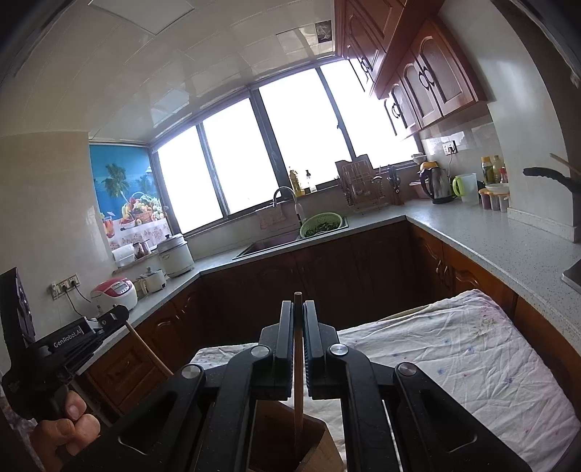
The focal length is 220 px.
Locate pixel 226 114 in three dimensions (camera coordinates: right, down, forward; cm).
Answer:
(-69.7, -135.9, 189.1)

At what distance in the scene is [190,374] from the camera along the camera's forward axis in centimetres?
6.2

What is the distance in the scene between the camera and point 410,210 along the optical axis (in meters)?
1.210

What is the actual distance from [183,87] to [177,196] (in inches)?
48.34

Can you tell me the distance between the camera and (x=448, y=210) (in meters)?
0.936

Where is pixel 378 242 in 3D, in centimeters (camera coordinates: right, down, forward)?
(47.5, -3.8, 122.6)

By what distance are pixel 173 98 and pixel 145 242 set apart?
52.54 inches

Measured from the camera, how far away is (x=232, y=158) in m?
2.013

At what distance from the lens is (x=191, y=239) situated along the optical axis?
2153 millimetres

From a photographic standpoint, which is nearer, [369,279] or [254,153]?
[369,279]

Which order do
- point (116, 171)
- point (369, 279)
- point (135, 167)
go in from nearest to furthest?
1. point (369, 279)
2. point (116, 171)
3. point (135, 167)

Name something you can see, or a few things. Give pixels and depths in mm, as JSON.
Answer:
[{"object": "clothed table", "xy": [454, 363], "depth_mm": 274}]

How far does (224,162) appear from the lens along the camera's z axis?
203.6 cm

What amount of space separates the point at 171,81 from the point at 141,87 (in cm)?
25.3

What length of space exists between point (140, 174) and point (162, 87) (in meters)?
1.015

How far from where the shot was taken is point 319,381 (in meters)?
0.068

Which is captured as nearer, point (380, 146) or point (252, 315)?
point (252, 315)

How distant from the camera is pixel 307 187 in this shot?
1797 millimetres
